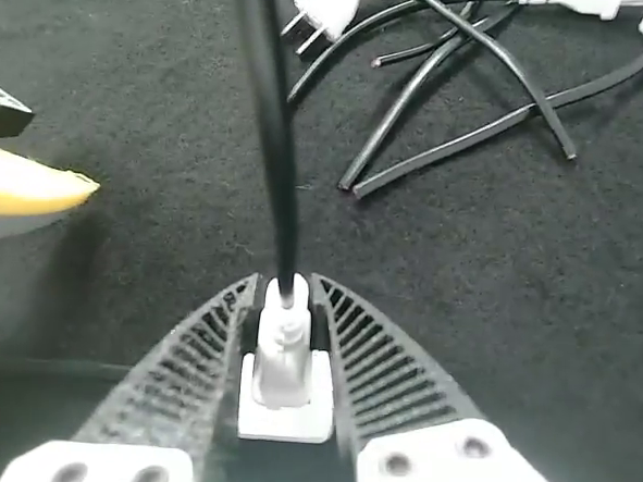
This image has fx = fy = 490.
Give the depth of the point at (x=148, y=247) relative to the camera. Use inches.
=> 7.0in
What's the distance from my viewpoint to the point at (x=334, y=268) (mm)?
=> 169mm
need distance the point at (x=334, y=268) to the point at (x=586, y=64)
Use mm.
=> 131mm
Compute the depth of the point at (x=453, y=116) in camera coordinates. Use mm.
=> 189mm
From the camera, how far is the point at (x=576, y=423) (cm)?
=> 14.5cm
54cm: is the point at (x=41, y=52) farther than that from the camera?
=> Nope
